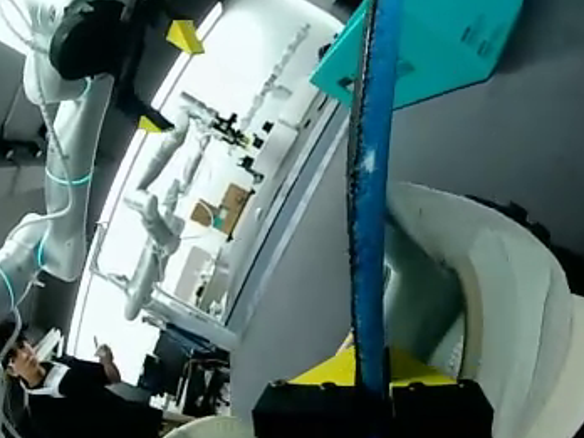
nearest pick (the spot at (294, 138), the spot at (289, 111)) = the spot at (294, 138)
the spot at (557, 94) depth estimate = 0.2 m
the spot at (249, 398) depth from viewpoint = 0.6 m
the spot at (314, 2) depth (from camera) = 4.3 m
